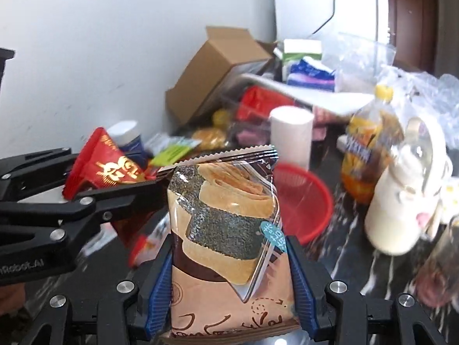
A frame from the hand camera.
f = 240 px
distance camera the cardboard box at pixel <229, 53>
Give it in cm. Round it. 50 cm
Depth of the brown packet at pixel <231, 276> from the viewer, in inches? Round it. 4 in
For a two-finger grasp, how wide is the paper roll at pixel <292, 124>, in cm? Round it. 7 cm
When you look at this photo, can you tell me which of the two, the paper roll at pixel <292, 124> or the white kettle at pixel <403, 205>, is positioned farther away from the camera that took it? the paper roll
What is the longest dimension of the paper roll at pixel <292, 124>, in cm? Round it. 10 cm
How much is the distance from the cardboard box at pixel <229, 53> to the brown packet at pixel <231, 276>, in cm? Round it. 52 cm
